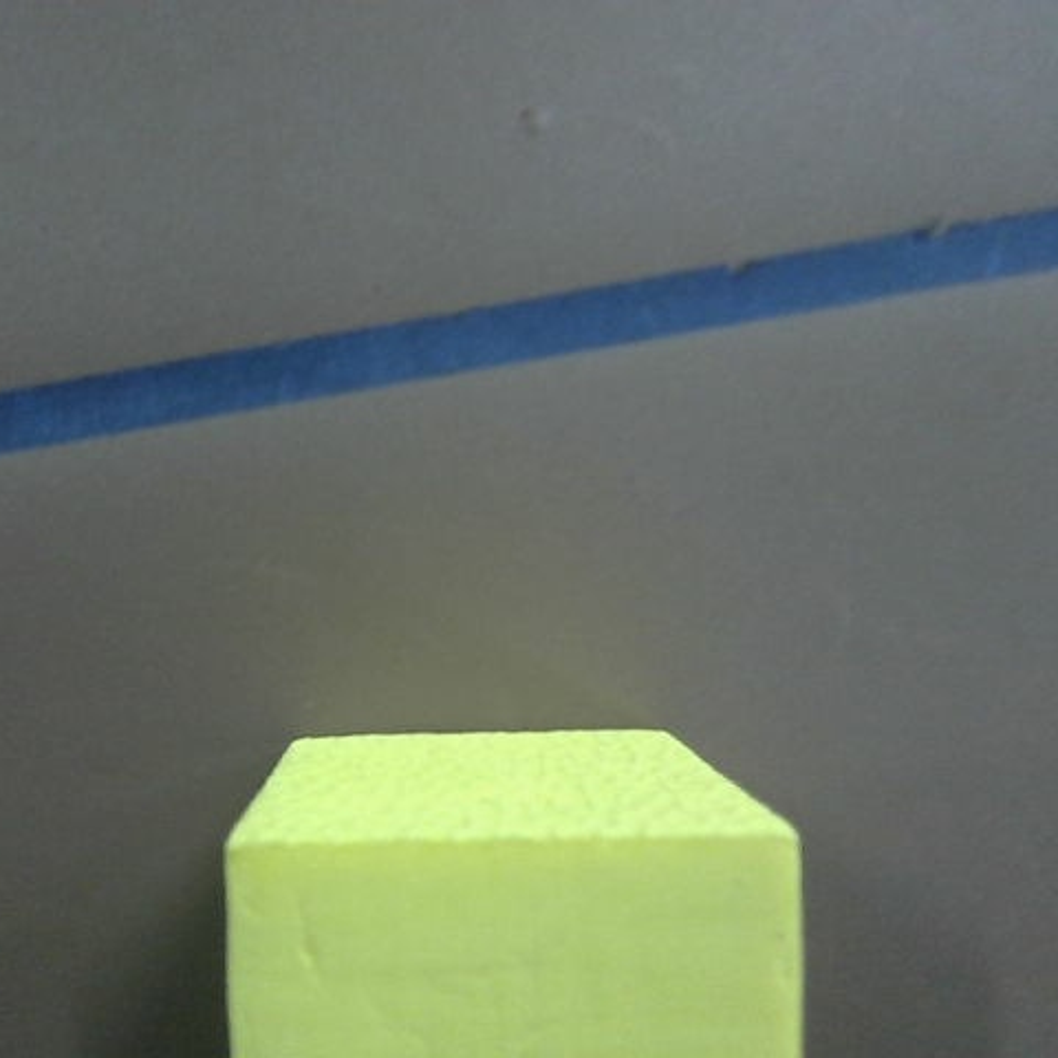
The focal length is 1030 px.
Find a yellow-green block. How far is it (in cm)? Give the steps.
Position in the image: (538, 893)
Endpoints: (228, 894), (799, 894)
Size in the image = 799 − 228 = 571 px
Real size ≈ 5.7 cm
Depth = focal length × real size / size in the image = 1030 × 5.7 / 571 = 10.3 cm
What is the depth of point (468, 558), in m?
0.16
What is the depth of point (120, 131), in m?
0.16
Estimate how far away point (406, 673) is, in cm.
16.4
